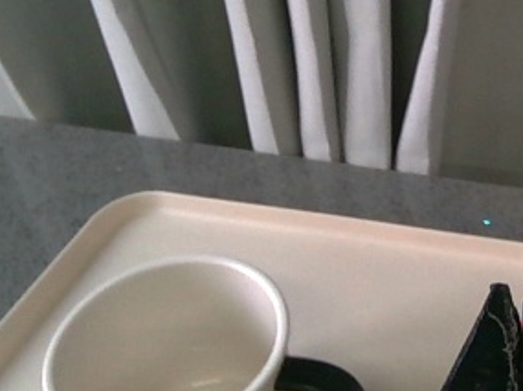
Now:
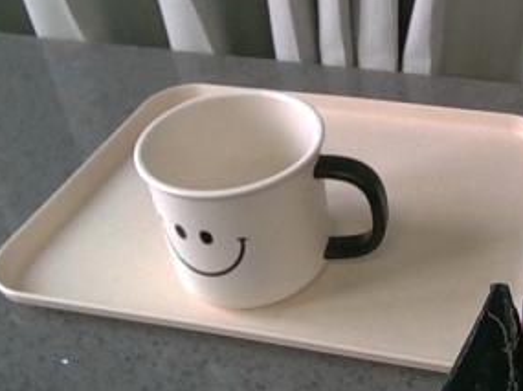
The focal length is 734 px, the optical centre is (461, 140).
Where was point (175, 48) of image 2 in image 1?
[137, 132]
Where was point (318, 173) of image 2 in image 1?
[281, 386]
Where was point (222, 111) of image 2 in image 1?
[167, 280]
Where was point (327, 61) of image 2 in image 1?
[310, 154]
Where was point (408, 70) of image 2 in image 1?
[402, 169]
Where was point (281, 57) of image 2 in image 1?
[258, 148]
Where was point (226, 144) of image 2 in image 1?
[172, 317]
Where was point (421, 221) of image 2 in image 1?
out of view
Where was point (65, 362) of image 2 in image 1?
out of view
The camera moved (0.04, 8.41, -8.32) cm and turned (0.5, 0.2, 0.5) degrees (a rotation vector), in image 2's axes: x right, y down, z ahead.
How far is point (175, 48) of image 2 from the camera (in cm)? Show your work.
Same point in image 1: (137, 132)
Lens distortion: small
Corrected for the turn = (137, 132) rotated by (-0.5, -0.2, -0.5) degrees = (134, 141)
Shift in y = 141 - 48 = 93 px
Pixels from centre = 141 - 140 = 1 px
Depth = (focal length * move down - pixels from centre * move ahead) / shift = (734 * 8.41 - 1 * (-8.32)) / 93 = (6172.94 - (-8.32)) / 93 = 6181.26 / 93 = 66.5 cm
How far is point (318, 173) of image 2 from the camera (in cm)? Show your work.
Same point in image 1: (281, 386)
Lens distortion: small
Corrected for the turn = (281, 386) rotated by (-0.5, -0.2, -0.5) degrees = (280, 395)
Shift in y = 395 - 173 = 222 px
Pixels from centre = 395 - 140 = 255 px
Depth = (focal length * move down - pixels from centre * move ahead) / shift = (734 * 8.41 - 255 * (-8.32)) / 222 = (6172.94 - (-2121.6)) / 222 = 8294.54 / 222 = 37.4 cm
